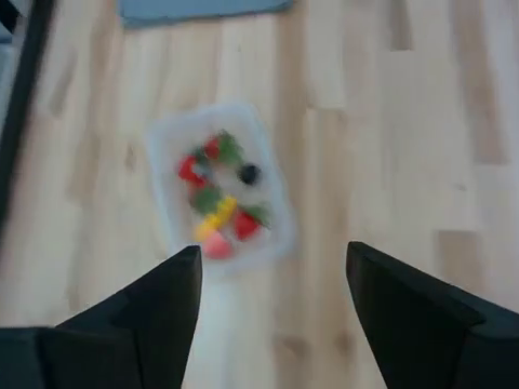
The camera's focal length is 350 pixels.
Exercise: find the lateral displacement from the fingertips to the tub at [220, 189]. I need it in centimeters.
left: 3.3 centimeters
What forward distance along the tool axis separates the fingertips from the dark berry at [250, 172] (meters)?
about 0.292 meters
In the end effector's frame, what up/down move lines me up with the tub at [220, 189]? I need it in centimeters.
down: 6.8 centimeters
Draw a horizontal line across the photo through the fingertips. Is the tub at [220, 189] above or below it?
above
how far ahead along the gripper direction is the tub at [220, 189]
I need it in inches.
about 10.6 inches
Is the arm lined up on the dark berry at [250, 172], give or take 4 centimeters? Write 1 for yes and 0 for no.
0
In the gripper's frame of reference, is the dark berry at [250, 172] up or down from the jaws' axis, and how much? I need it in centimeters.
down: 5.4 centimeters
